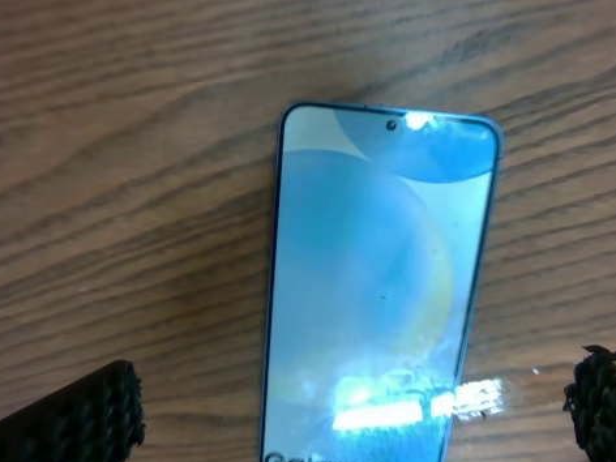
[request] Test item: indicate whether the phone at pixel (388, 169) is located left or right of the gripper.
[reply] Right.
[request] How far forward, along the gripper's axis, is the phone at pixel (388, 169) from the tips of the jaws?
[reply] About 6.9 centimeters.
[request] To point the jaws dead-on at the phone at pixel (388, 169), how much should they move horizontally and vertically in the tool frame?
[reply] Right by 1.6 centimeters / up by 2.8 centimeters.
